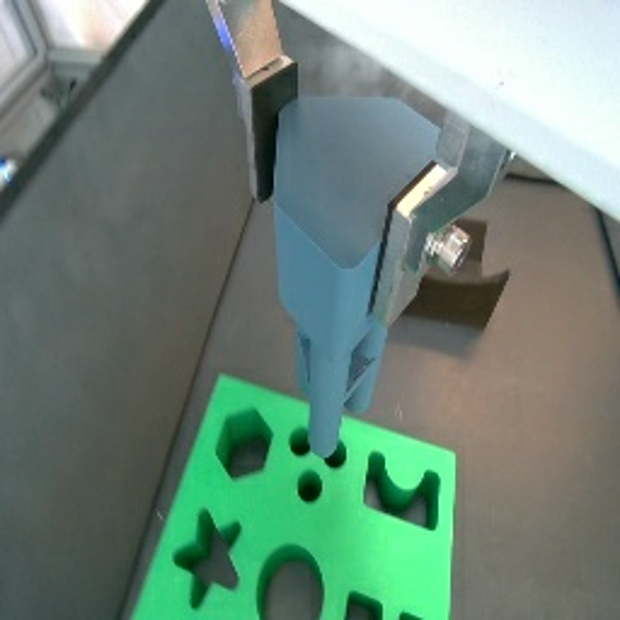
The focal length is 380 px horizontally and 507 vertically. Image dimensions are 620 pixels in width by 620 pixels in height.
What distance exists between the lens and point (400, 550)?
0.30 metres

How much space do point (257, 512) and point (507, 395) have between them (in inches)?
11.22

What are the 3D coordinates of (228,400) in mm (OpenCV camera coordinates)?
(-71, 64, 367)

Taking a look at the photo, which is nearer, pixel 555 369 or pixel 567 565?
pixel 567 565

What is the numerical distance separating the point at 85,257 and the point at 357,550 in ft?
1.05

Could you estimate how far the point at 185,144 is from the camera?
0.49 metres

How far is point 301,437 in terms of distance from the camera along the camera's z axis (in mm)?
360

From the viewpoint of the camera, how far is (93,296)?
1.201 ft

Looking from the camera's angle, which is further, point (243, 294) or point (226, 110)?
point (226, 110)

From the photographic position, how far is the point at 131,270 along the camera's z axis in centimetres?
40.1

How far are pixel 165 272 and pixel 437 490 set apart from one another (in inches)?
12.88

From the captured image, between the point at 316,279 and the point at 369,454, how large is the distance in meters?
0.22

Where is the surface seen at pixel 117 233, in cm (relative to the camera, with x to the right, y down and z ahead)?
(-19.5, -6.2, 39.7)

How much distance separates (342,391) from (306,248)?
77 mm

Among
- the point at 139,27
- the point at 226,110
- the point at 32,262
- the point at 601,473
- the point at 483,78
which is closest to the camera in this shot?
the point at 483,78

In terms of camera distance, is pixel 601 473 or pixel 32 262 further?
pixel 601 473

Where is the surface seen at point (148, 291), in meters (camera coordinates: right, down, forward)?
(-0.166, -0.017, 0.409)

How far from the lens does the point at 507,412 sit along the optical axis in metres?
0.41

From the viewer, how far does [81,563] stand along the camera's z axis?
31.4 cm

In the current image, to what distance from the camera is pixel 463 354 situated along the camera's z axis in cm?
43.9

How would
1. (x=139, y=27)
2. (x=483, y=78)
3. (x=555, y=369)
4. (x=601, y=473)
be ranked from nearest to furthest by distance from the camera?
1. (x=483, y=78)
2. (x=601, y=473)
3. (x=555, y=369)
4. (x=139, y=27)

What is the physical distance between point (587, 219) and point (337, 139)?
541 mm

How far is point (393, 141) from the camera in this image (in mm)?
156
